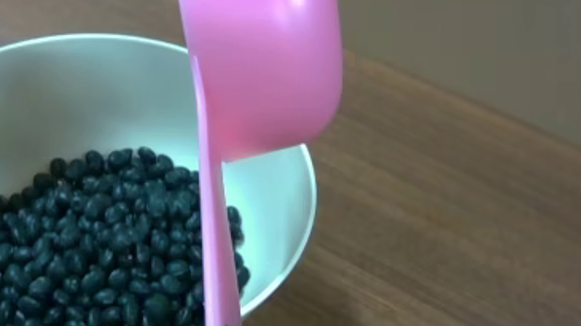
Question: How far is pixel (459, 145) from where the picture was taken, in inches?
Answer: 16.8 inches

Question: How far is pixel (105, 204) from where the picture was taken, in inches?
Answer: 9.3 inches

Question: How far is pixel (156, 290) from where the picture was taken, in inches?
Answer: 8.4 inches

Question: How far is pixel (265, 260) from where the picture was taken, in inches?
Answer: 9.0 inches

